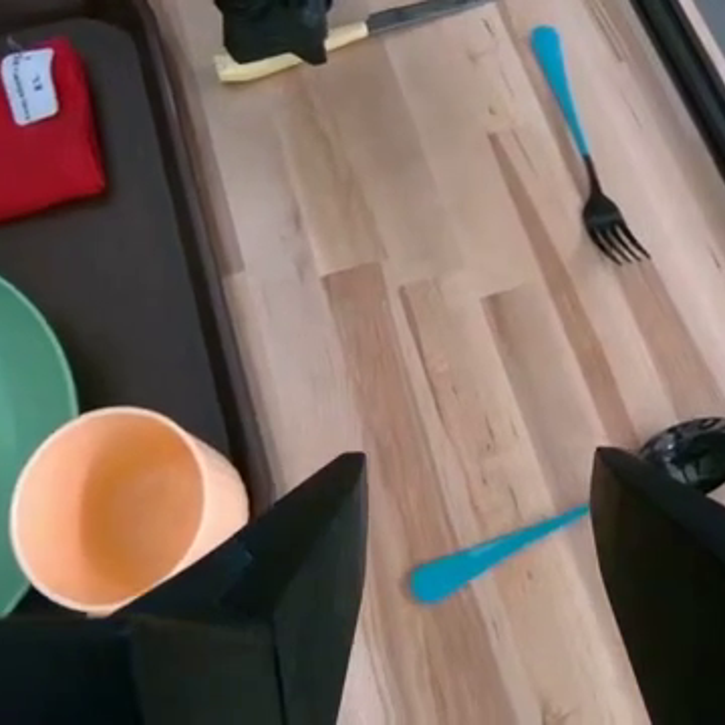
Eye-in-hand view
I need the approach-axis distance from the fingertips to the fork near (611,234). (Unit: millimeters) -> 325 millimeters along the approach axis.
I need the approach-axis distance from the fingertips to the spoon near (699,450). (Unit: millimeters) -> 223 millimeters along the approach axis.
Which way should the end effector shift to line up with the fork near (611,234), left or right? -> right
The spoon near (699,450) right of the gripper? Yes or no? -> Yes
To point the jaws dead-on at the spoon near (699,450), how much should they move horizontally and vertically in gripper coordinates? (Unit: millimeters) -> It's 143 millimeters right and 113 millimeters down in the gripper's frame.
